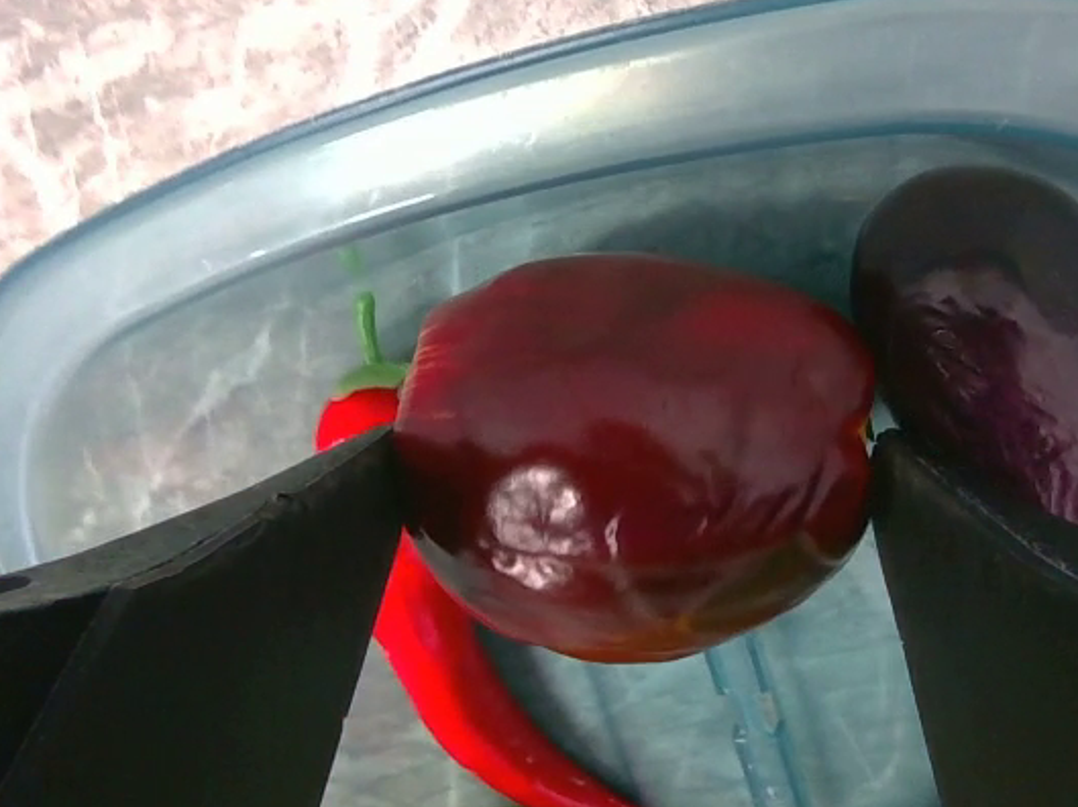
- Of the two, the red chili seen at (494, 734) and the purple eggplant, which one is farther back?
A: the purple eggplant
B: the red chili
- B
- Could you tell me whether the dark red apple would fit into a gap 0.03 metres wide?
A: Yes
B: No
- B
- Give the depth of the dark red apple relative to the camera.
A: 0.339 metres
B: 0.108 metres
C: 0.191 metres
- B
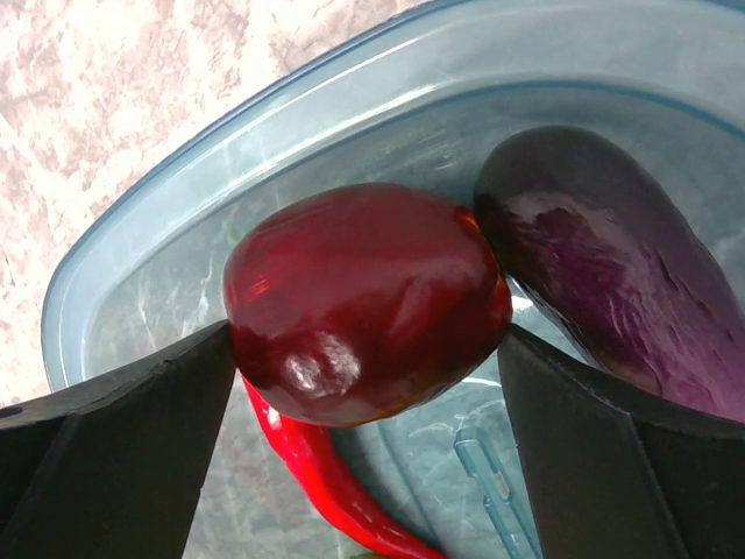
- Of the two, the dark red apple and the red chili, which one is farther back?
A: the red chili
B: the dark red apple
- A
- Give the depth of the purple eggplant relative to the camera.
A: 0.060 metres
B: 0.114 metres
- B
